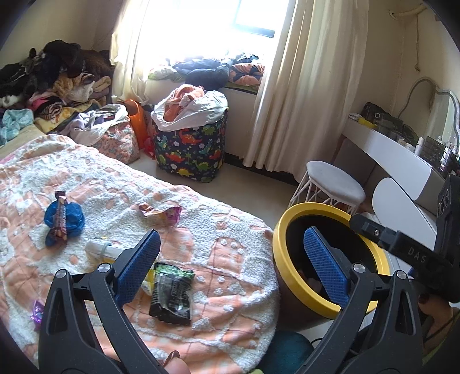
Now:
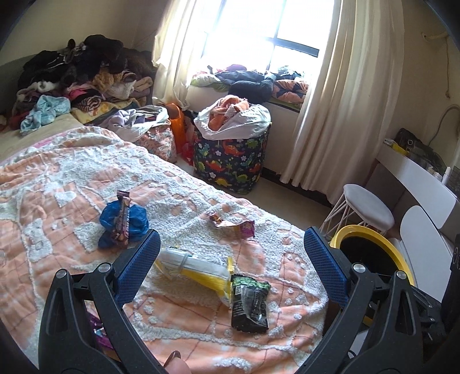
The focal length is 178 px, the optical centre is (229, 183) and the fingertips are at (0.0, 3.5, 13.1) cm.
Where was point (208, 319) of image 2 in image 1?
[131, 308]
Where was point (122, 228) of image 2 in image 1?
[59, 224]
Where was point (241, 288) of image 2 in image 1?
[160, 276]
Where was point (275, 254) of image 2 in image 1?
[206, 240]
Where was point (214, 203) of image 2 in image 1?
[146, 193]
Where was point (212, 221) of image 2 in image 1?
[141, 211]
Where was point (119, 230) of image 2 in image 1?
[56, 227]
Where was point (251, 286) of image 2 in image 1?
[170, 274]
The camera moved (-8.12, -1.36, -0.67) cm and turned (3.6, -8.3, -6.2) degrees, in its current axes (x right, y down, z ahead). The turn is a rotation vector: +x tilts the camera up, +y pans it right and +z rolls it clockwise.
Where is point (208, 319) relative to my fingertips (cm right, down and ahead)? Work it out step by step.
In image 1: (131, 308)
Lens distortion: too large to triangulate
Estimated depth: about 15.4 cm
Right of the camera: about -2.4 cm
Down from the camera: about 15.3 cm
Offset = (right, down, depth) - fingertips = (-2.4, 15.3, 15.4) - (0.0, 3.5, 13.1) = (-2.4, 11.8, 2.3) cm
Would closing now pinch that exact spot? no
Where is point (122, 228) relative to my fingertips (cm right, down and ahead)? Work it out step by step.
In image 1: (59, 224)
Lens distortion: too large to triangulate
Estimated depth: about 19.1 cm
Right of the camera: about -13.6 cm
Down from the camera: about 5.8 cm
Offset = (right, down, depth) - fingertips = (-13.6, 5.8, 19.1) - (0.0, 3.5, 13.1) = (-13.6, 2.3, 6.0) cm
Would closing now pinch that exact spot? no
